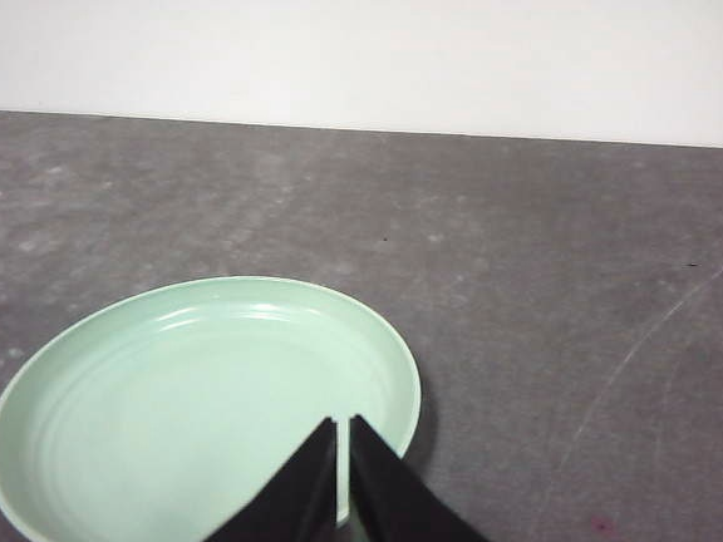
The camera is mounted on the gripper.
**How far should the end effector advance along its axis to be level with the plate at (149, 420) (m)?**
0.142 meters

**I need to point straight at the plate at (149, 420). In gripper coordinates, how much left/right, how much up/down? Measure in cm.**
Left 9.7 centimeters / down 8.9 centimeters

